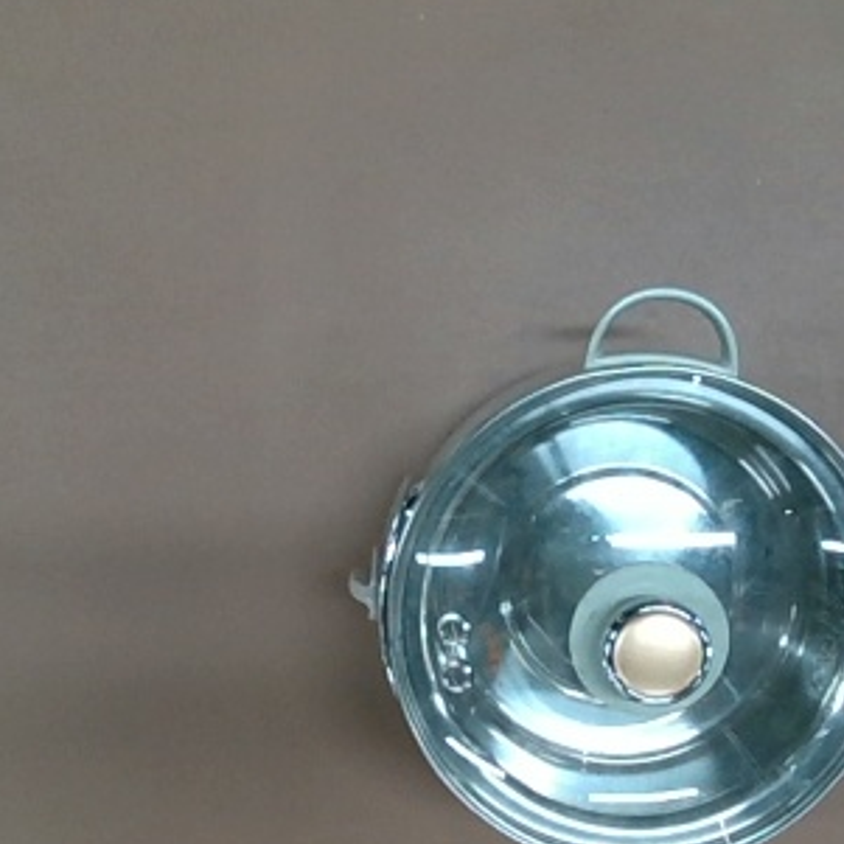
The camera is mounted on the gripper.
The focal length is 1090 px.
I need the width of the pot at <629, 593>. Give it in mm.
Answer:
roughly 237 millimetres
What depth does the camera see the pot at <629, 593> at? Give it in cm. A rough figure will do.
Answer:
Roughly 48 centimetres.
